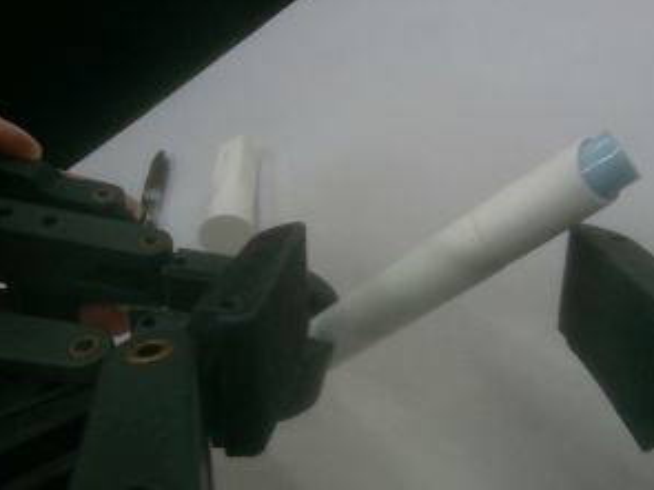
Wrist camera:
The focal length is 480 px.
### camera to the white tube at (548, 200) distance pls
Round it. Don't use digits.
Four inches.

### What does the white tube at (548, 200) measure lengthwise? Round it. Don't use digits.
Three inches.

